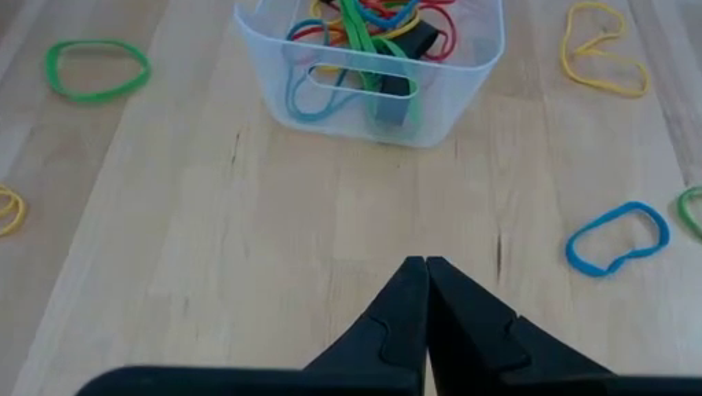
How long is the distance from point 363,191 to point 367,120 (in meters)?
0.043

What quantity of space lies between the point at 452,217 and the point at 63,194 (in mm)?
225

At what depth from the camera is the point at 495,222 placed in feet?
0.884

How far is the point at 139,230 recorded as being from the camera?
0.251m

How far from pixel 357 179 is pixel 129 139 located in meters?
0.142

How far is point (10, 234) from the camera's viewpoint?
24.4 cm

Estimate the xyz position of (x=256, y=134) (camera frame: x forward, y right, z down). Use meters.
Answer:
(0.286, -0.060, -0.041)

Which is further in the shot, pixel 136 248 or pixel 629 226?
pixel 629 226

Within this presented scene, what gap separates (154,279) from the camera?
23.9cm

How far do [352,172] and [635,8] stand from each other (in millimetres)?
308

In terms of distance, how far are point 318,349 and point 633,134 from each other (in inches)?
10.50

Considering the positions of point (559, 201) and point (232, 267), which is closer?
point (232, 267)

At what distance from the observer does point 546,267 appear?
0.845 ft

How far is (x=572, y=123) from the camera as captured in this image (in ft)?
1.021

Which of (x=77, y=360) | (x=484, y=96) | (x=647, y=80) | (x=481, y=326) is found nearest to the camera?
(x=481, y=326)

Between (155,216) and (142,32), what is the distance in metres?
0.147

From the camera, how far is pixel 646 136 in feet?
1.022

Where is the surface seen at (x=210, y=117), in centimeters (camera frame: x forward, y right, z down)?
(29.0, -9.0, -5.2)

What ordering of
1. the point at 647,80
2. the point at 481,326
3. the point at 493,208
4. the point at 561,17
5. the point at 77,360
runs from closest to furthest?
the point at 481,326 → the point at 77,360 → the point at 493,208 → the point at 647,80 → the point at 561,17

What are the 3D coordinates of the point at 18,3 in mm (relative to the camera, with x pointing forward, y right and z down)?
(321, -234, -137)

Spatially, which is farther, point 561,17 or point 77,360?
point 561,17

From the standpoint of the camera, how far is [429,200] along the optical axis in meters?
0.273

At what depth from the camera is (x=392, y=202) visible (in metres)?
0.270
